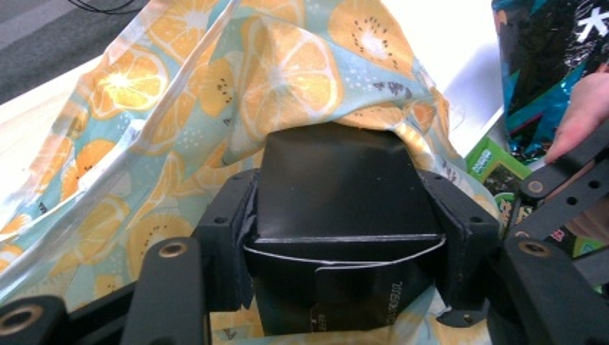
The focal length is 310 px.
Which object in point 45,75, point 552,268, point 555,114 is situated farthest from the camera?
point 45,75

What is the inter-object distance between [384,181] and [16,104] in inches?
14.98

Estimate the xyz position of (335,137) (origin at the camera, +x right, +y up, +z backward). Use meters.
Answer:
(0.011, 0.013, -0.115)

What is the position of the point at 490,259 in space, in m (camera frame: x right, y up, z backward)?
(0.042, -0.020, -0.070)

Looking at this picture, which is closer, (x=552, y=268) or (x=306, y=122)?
(x=552, y=268)

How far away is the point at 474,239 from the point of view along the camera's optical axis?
7.0 centimetres

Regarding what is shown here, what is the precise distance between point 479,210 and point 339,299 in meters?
0.042

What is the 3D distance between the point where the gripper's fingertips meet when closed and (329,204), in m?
0.029

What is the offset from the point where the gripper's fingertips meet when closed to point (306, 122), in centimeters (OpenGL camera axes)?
(-0.9, 2.6, -0.6)

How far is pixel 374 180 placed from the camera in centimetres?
9.2

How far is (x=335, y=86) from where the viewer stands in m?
0.114

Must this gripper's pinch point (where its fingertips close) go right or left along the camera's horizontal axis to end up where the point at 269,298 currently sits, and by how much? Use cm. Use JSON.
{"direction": "left", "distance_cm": 1.9}

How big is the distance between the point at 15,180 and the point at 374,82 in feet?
1.040

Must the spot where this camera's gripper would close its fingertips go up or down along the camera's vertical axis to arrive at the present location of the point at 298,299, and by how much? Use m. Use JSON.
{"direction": "down", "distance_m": 0.026}

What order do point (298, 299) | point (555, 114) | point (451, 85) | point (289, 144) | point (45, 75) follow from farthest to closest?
point (45, 75) → point (451, 85) → point (555, 114) → point (289, 144) → point (298, 299)

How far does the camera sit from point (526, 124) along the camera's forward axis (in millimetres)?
280

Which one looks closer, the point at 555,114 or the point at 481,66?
the point at 555,114

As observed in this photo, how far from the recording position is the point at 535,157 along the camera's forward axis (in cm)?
29.1

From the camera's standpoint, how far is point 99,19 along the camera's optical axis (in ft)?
3.814

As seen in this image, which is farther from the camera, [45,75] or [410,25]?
[45,75]

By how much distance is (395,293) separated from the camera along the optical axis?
0.262 feet

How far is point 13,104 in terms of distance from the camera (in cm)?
30.4

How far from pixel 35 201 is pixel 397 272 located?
0.981 feet

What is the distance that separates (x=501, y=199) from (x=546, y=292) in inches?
10.04

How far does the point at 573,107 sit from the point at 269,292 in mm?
154

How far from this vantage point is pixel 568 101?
0.257m

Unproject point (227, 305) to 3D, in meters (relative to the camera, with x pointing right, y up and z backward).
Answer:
(-0.019, -0.032, -0.076)
